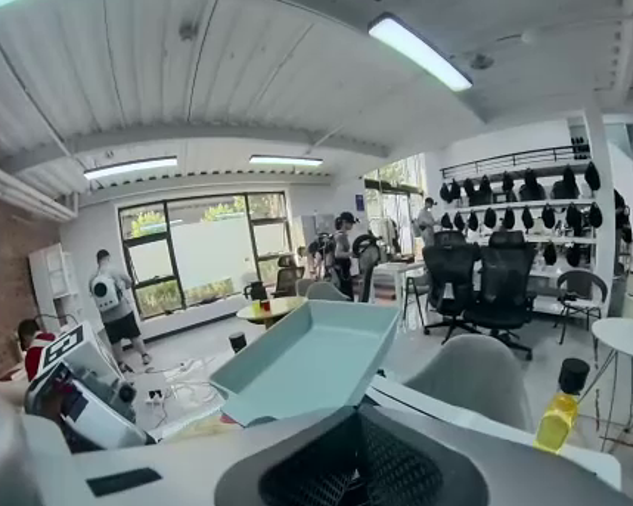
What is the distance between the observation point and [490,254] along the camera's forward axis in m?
1.738

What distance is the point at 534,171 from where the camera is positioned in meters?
1.801

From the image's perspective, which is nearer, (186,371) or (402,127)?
(186,371)

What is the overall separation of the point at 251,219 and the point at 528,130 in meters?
8.706

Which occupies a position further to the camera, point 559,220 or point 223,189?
point 223,189

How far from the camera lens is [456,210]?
2.643 m

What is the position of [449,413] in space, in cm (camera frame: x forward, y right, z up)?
(32.2, 26.1, -32.0)

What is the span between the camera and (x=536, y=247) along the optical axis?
1.864m

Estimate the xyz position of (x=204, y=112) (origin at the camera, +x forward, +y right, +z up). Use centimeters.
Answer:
(238.3, -131.5, 163.4)

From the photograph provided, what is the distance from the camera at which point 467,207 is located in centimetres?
254.1

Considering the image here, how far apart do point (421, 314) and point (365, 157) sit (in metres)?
3.377

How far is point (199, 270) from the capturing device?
4374mm

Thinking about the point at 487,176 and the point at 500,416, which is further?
the point at 487,176

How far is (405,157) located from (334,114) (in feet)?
5.571

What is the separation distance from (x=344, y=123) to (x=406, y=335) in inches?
112.24

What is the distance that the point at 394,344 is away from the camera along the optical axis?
2113mm

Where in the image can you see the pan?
(303, 354)

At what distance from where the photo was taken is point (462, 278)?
173.9 cm
